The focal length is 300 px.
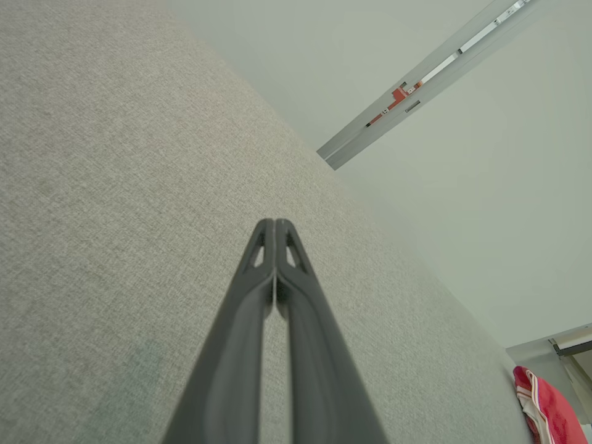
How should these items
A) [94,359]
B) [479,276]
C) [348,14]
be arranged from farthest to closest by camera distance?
1. [479,276]
2. [348,14]
3. [94,359]

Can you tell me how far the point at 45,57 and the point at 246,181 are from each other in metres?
0.17

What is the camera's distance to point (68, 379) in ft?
0.39

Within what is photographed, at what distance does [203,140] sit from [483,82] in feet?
2.17

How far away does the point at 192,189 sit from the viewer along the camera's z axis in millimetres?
215

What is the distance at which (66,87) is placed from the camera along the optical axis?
7.15 inches

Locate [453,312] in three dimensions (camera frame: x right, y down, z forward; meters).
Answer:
(0.241, 0.138, 0.485)

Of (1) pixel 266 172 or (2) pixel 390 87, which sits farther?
(2) pixel 390 87

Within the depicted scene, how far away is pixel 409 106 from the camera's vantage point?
0.70m

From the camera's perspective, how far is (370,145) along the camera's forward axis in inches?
30.38

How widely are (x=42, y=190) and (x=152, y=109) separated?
0.376 feet

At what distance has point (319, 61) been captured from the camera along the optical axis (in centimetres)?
66.3

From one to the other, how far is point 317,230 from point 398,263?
167 millimetres

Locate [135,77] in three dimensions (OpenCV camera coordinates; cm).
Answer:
(-13.5, -12.2, 23.4)

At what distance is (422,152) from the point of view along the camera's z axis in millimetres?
762

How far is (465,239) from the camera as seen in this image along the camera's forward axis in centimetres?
89.9

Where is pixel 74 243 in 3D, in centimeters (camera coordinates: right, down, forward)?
(-11.4, 1.1, 14.3)

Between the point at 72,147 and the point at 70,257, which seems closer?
the point at 70,257

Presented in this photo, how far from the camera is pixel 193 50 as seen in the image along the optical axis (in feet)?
1.11

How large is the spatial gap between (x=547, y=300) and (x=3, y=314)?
1279 mm

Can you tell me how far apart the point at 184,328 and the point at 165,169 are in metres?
0.11

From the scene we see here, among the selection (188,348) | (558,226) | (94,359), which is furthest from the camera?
(558,226)

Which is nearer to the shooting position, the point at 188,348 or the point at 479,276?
the point at 188,348
